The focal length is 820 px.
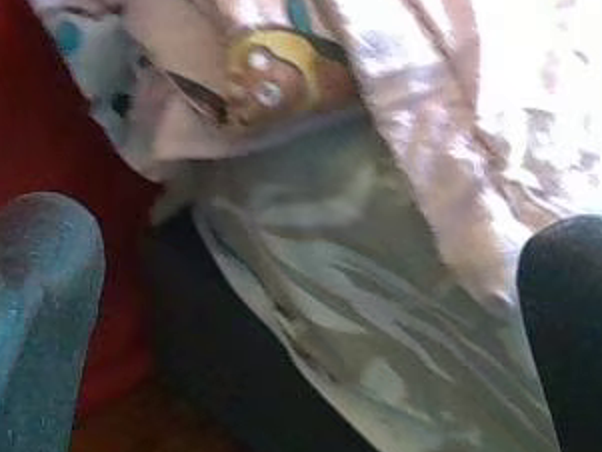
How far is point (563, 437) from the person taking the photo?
96 mm

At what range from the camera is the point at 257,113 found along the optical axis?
0.486 metres

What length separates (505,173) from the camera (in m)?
0.472

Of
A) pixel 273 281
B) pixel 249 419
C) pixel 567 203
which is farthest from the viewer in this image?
pixel 249 419

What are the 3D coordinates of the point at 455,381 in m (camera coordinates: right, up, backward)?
(0.102, -0.103, -0.551)

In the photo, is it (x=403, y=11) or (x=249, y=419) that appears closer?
(x=403, y=11)

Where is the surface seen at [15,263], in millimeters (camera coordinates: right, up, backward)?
(-28, -4, -77)

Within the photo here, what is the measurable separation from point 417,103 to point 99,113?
0.826 ft

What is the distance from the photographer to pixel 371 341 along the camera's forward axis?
587 mm

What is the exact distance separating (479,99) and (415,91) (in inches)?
1.49

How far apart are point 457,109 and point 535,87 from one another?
5.2cm

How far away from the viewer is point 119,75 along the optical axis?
59.3cm

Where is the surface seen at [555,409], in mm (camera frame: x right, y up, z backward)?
(30, -21, -97)

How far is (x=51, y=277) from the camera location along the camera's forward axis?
7.9 cm

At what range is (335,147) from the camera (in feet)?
1.733

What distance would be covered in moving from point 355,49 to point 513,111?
10.0 cm

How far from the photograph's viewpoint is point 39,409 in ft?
0.238

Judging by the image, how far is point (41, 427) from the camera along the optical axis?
0.242 feet

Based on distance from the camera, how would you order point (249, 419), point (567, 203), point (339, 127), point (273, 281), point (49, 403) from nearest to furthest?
1. point (49, 403)
2. point (567, 203)
3. point (339, 127)
4. point (273, 281)
5. point (249, 419)

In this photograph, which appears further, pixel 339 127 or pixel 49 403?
pixel 339 127

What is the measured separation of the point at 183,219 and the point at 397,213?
0.265 m

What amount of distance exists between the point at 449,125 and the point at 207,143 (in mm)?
155

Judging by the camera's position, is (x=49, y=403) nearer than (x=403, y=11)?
Yes
